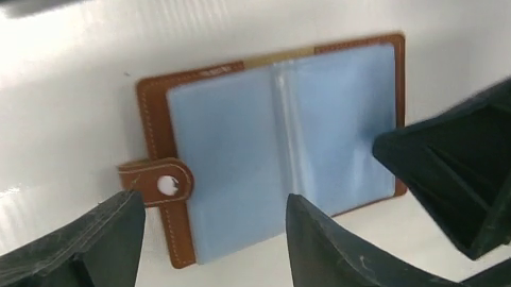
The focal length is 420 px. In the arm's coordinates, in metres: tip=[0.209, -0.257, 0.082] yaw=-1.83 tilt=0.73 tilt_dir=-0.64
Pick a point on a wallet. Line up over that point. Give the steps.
Wallet: at (245, 133)
Spot straight below the gripper: (181, 161)
Gap right in the picture ≈ 0.036 m
Gap up in the picture ≈ 0.011 m
Picture right, in the arm's axes = (cos(yaw), sin(yaw)) = (cos(-1.83), sin(-1.83)) = (-0.256, -0.967)
Picture up, in the arm's axes = (-sin(yaw), cos(yaw)) = (0.967, -0.256)
Move = gap right × picture right + gap up × picture up = 0.036 × (-0.256, -0.967) + 0.011 × (0.967, -0.256) = (0.001, -0.038) m
Target = tip + move = (0.209, -0.257) + (0.001, -0.038) = (0.210, -0.295) m
Length of the move = √(0.001² + (-0.038)²) = 0.038 m
Lined up to begin with (within 0.02 m)? 0.038 ≥ 0.02, so no
